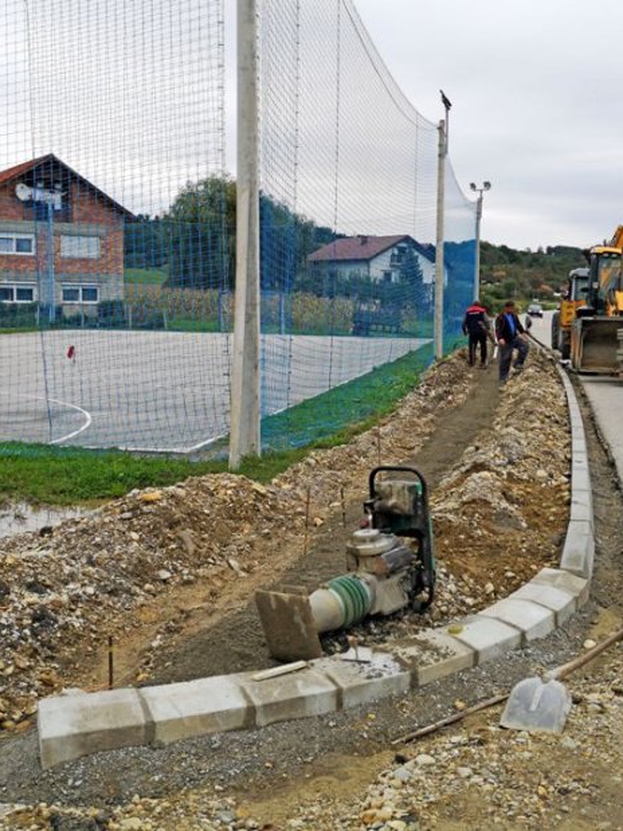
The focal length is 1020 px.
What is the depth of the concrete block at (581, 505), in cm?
770.7
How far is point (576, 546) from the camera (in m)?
6.469
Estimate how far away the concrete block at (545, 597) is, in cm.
566.0
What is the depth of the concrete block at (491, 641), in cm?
497.3
